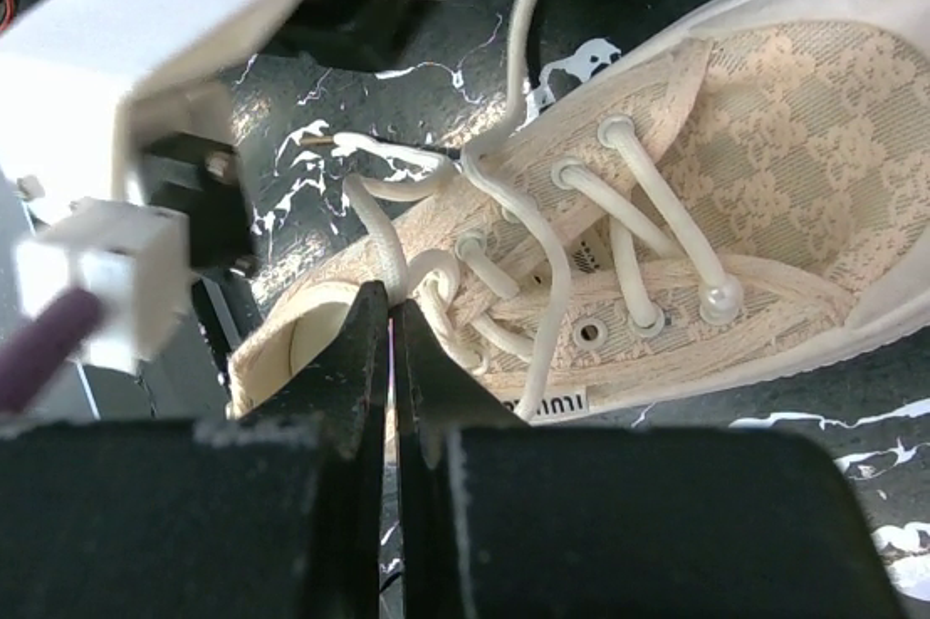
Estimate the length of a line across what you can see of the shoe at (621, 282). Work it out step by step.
Real span: about 8.2 cm
Endpoints: (557, 102), (663, 397)
Span in the image = sqrt((663 - 557)^2 + (397 - 102)^2) = 313 px
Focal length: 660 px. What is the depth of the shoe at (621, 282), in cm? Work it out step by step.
Depth = focal length * real span / span in the image = 660 * 8.2 / 313 = 17.3 cm
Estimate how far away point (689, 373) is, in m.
0.17
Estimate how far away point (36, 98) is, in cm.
10.5
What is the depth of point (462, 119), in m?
0.25
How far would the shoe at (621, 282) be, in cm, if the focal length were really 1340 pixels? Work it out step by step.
Depth = focal length * real span / span in the image = 1340 * 8.2 / 313 = 35.1 cm
